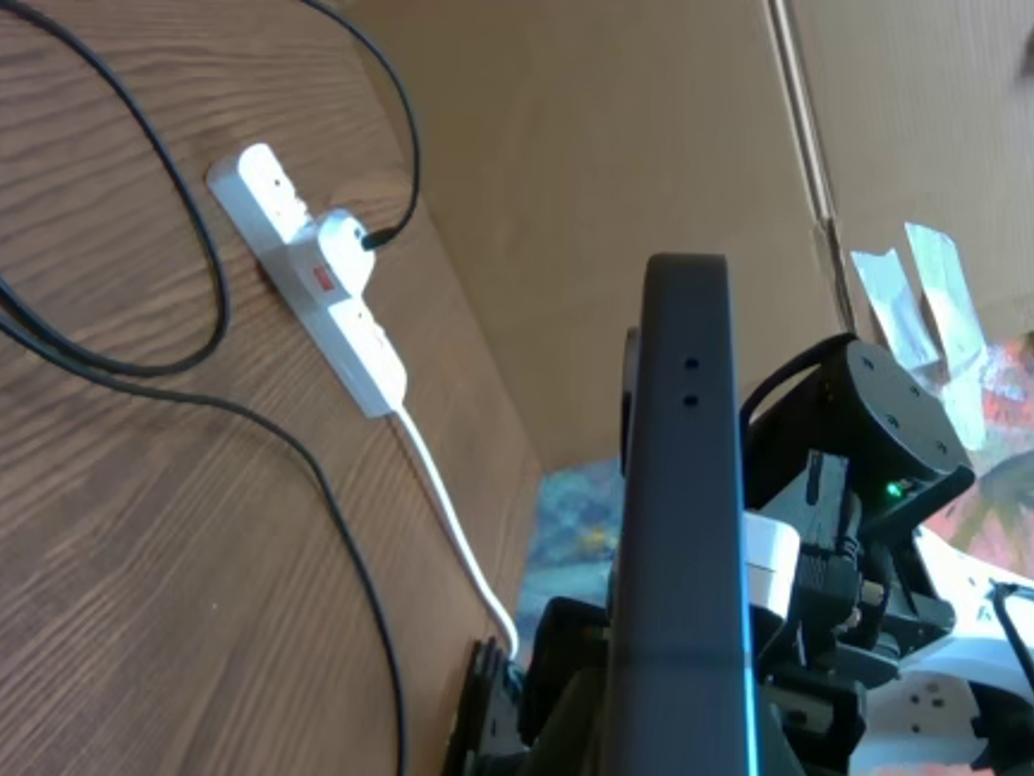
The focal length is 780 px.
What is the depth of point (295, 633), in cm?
43.8
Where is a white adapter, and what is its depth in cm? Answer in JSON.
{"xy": [319, 262], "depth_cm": 50.6}
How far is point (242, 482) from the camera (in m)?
0.433
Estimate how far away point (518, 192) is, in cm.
90.0
